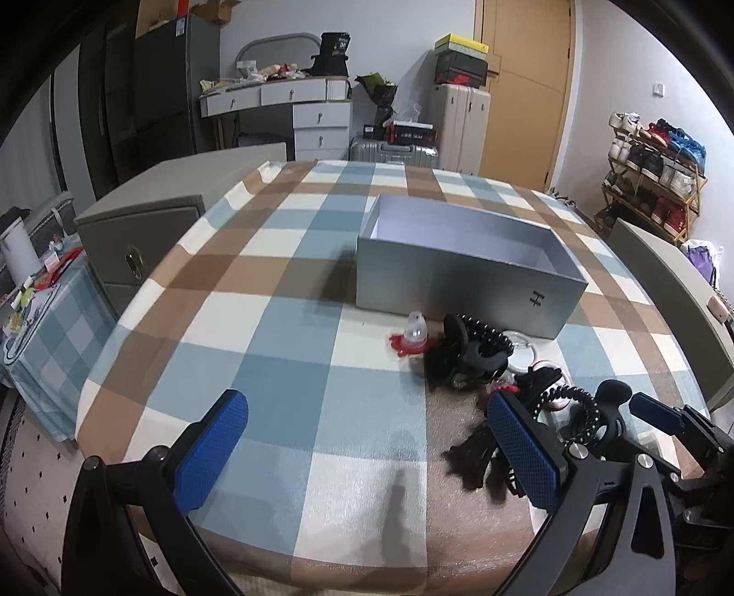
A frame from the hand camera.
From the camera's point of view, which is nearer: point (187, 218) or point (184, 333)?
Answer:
point (184, 333)
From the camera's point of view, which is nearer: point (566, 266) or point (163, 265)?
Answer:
point (566, 266)
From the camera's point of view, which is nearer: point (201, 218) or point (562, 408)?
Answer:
point (562, 408)
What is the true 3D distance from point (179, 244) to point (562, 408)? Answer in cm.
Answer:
41.2 centimeters
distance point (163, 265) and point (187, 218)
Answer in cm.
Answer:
12.6 centimeters
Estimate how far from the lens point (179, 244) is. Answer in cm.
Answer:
27.5 centimeters
